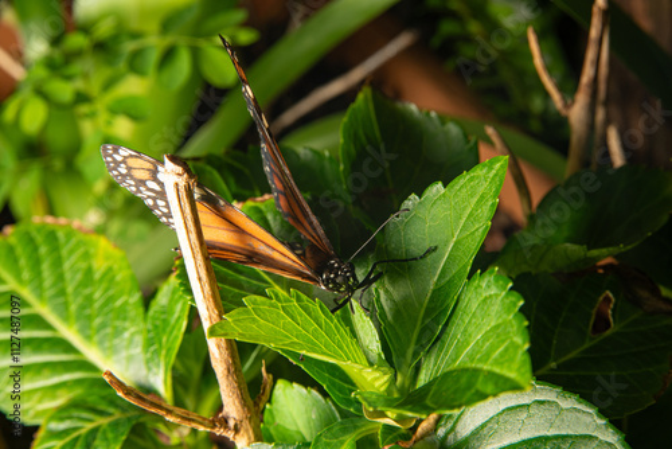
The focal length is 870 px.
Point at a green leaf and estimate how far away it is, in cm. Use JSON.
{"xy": [441, 268], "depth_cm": 15.9}
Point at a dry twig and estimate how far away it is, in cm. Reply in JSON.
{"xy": [210, 305], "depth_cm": 15.6}
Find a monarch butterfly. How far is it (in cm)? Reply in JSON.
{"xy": [238, 225], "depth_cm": 16.6}
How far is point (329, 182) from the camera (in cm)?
19.7
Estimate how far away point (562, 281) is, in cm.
18.8
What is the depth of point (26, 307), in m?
0.208
